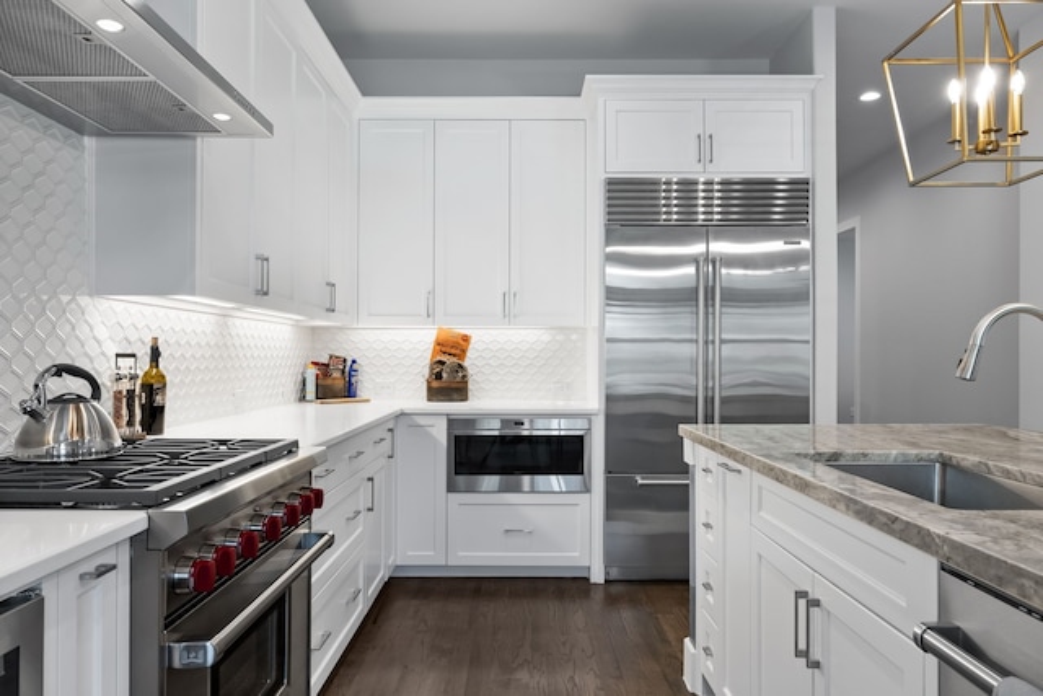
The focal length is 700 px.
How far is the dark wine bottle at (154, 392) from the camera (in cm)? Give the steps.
Edge pixels: (153, 336), (153, 435)
Actual span ≈ 31.4 cm
Span in the image = 435 - 336 = 99 px
Distance from the camera = focal length × actual span / span in the image = 700 × 31.4 / 99 = 222.0 cm
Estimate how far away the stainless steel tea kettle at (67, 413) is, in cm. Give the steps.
Edge pixels: (13, 441), (123, 441)
Actual span ≈ 24.6 cm
Span in the image = 123 - 13 = 110 px
Distance from the camera = focal length × actual span / span in the image = 700 × 24.6 / 110 = 156.5 cm
